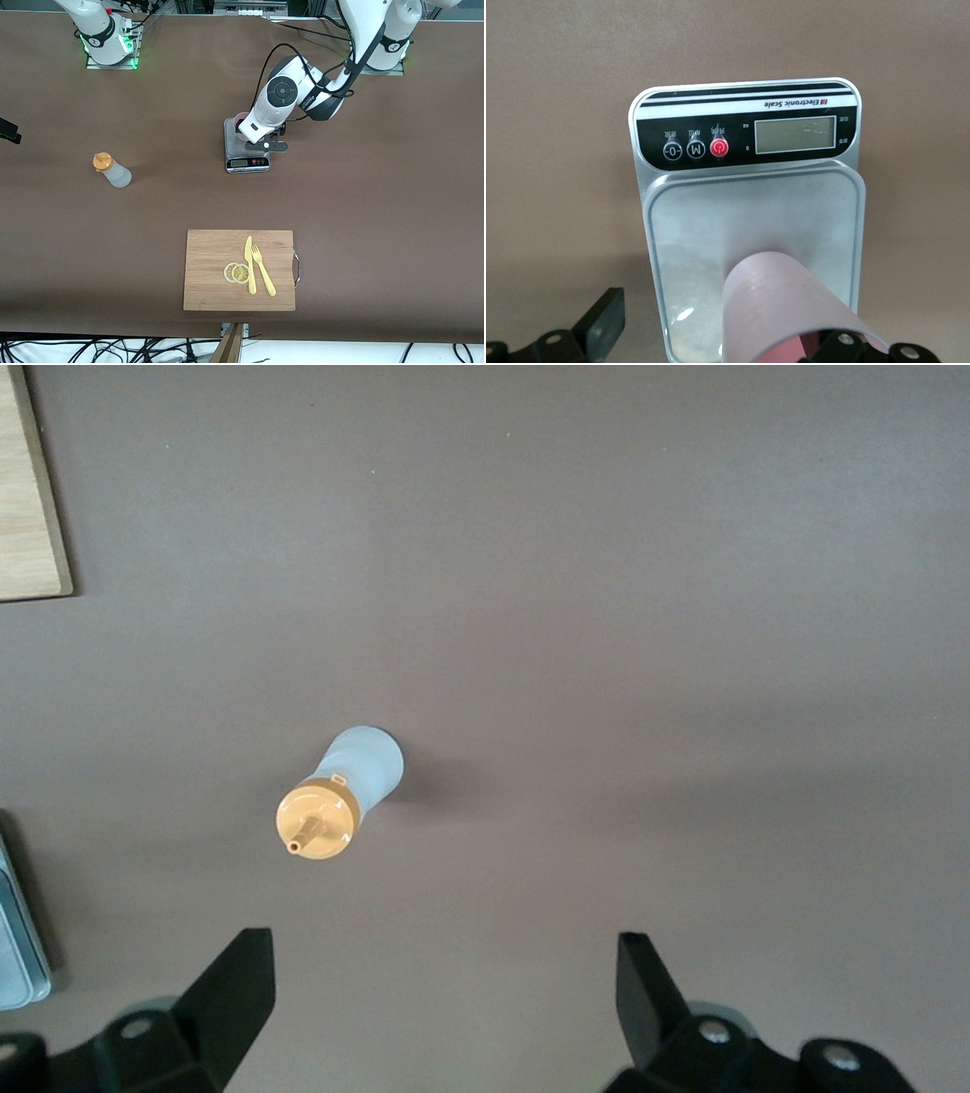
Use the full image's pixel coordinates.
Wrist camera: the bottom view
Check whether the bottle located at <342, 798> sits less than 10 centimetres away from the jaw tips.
No.
